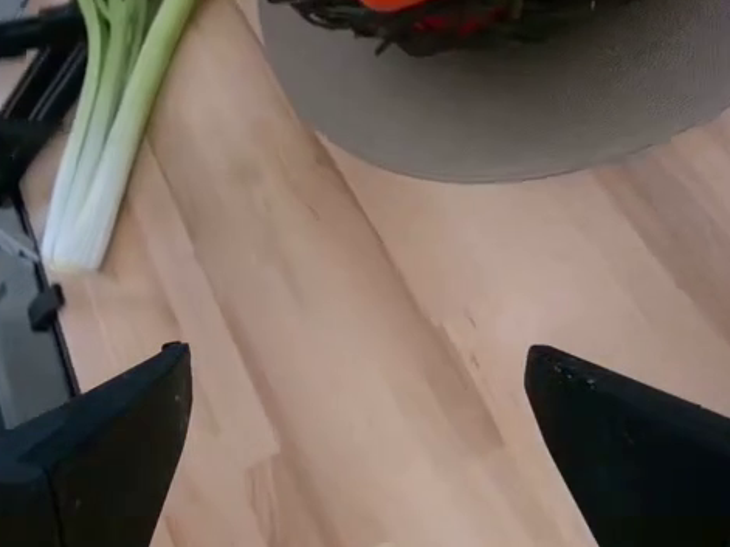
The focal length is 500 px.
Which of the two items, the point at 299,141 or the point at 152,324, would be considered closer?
the point at 299,141

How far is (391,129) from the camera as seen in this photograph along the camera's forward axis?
32.1 cm

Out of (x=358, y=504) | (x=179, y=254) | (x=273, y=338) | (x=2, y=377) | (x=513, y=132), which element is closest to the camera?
(x=513, y=132)

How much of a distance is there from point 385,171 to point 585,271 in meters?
0.131

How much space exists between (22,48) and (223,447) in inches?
15.56

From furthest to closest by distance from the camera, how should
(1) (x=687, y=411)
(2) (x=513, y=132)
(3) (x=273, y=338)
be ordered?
(3) (x=273, y=338) → (2) (x=513, y=132) → (1) (x=687, y=411)

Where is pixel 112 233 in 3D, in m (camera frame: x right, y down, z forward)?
(-0.236, -0.038, 0.450)

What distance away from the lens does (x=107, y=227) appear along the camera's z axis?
43.3cm

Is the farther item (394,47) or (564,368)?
(394,47)

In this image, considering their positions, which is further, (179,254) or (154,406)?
(179,254)

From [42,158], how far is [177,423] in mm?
557

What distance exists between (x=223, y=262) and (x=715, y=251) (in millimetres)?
302

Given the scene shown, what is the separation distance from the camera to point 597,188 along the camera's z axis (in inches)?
10.44

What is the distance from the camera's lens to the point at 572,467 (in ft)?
0.310

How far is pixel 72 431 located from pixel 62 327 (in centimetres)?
49.4

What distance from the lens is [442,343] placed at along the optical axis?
0.296m

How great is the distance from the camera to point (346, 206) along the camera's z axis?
333 millimetres

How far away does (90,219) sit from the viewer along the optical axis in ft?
1.378

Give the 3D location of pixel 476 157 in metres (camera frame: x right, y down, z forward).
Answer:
(0.063, -0.066, 0.294)

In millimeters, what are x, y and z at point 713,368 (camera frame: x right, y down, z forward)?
(155, 42, 237)

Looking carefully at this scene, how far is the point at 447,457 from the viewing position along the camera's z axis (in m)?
0.289

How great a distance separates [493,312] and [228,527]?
9.79 inches

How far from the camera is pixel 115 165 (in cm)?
42.0
